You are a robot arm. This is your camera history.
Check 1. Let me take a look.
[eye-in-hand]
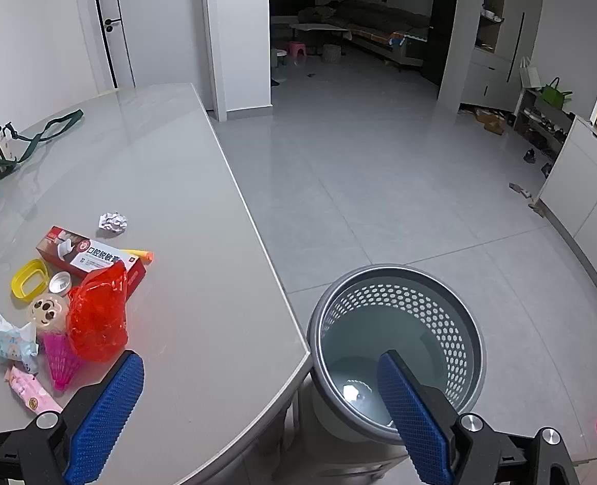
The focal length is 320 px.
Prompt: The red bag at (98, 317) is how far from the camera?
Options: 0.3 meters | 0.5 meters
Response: 0.3 meters

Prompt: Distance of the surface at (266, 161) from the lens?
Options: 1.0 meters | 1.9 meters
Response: 1.9 meters

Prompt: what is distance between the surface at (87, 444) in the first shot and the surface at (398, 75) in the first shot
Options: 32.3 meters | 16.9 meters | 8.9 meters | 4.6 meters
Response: 4.6 meters

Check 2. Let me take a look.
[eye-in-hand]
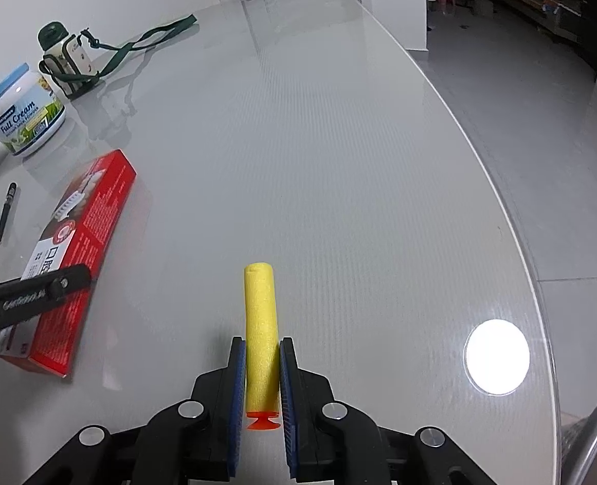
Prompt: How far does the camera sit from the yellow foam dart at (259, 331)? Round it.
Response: 0.1 meters

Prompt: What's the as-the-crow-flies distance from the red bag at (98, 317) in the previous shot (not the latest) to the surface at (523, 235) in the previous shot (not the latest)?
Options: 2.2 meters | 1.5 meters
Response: 2.2 meters

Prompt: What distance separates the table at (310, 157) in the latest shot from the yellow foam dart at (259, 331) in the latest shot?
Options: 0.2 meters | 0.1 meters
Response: 0.2 meters

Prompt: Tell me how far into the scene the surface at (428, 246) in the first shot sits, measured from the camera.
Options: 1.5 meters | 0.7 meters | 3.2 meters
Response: 1.5 meters

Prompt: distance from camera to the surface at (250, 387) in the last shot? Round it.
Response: 0.1 meters

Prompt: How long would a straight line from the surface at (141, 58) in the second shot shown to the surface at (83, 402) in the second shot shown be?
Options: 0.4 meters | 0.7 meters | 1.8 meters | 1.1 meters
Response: 0.7 meters

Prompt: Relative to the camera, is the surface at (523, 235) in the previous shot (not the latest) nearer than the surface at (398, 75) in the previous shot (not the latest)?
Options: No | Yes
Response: Yes

